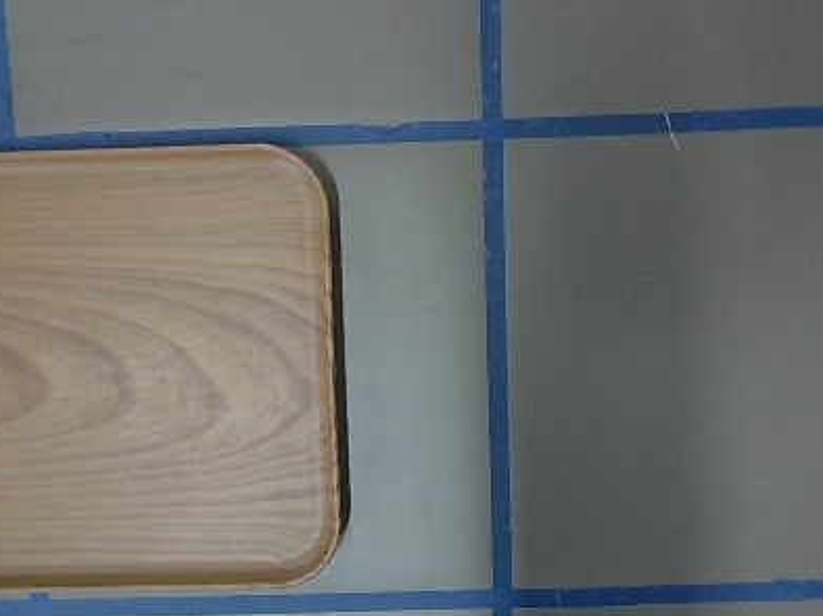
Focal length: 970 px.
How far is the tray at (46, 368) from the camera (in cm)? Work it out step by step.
Actual size ≈ 22.5 cm
Edge pixels: (42, 153), (47, 585)
Size in the image = √((47 - 42)² + (585 - 153)²) = 432 px
Depth = focal length × actual size / size in the image = 970 × 22.5 / 432 = 50.5 cm
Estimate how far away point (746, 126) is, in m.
0.47
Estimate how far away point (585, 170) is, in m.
0.48
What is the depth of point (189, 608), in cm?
50.8
